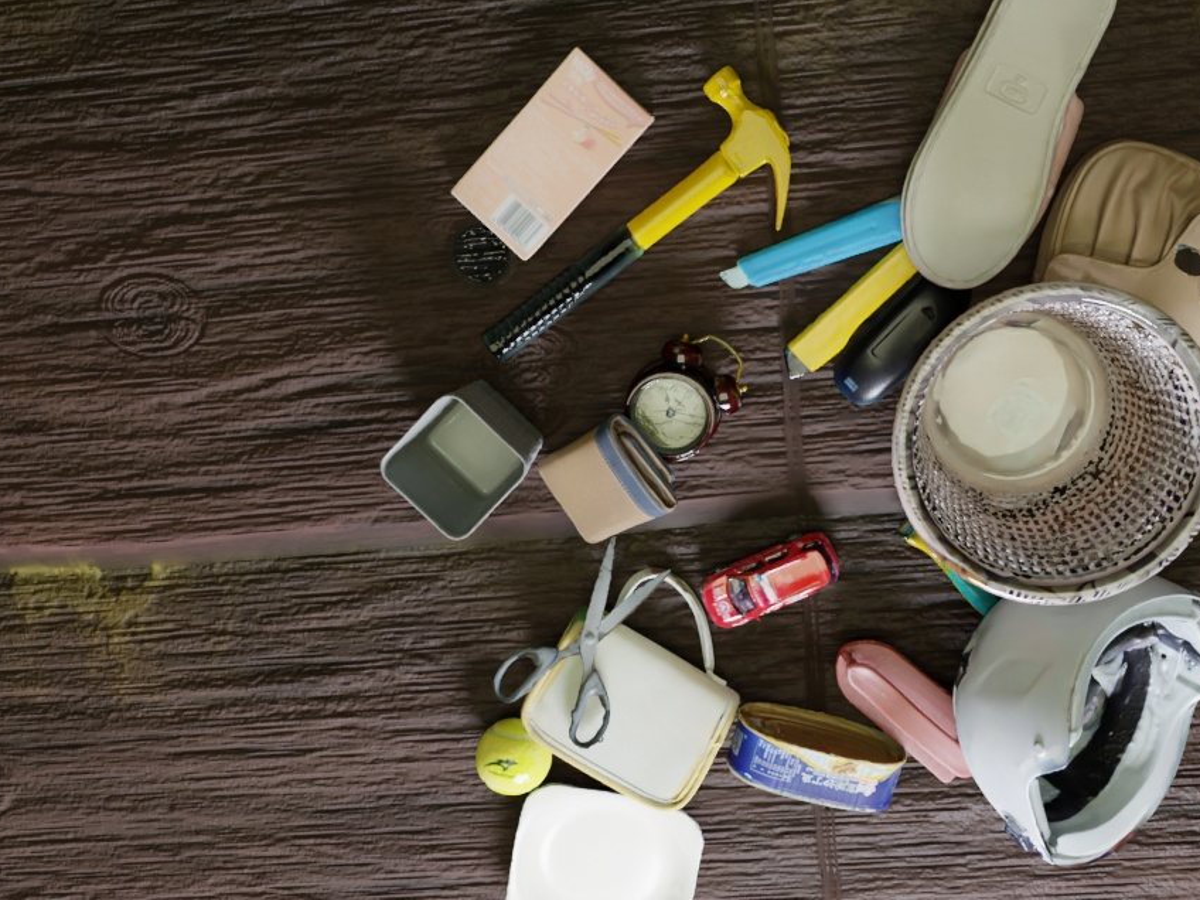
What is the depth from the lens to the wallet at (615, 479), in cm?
106.5
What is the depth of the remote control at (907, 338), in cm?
105.6
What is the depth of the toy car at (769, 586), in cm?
109.2
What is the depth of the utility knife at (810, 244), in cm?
105.3
